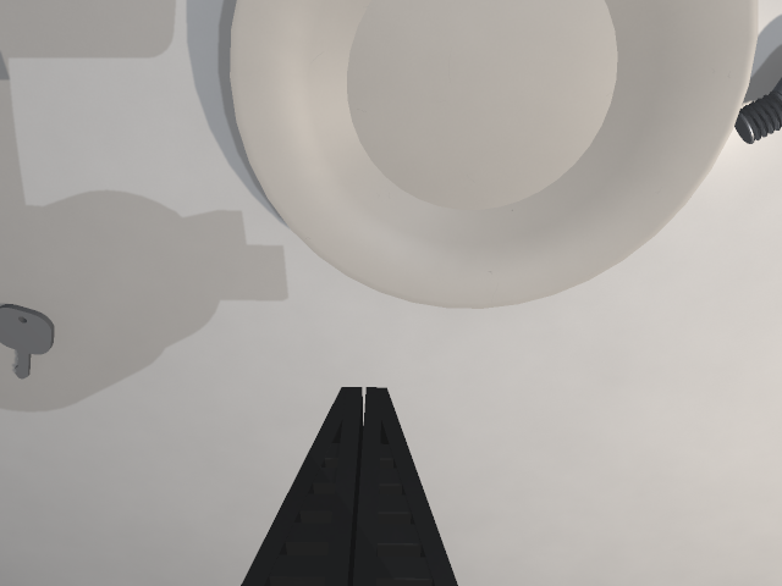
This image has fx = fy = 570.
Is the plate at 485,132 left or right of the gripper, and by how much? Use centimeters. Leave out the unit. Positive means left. -4.1
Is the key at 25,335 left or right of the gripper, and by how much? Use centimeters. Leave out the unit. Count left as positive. 17.9
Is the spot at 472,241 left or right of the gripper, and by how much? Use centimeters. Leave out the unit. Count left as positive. -3.9
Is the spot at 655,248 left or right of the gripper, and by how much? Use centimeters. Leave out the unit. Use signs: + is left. -12.3
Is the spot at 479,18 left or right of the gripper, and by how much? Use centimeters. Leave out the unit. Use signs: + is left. -3.5
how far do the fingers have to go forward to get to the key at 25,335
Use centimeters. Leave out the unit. 14.1
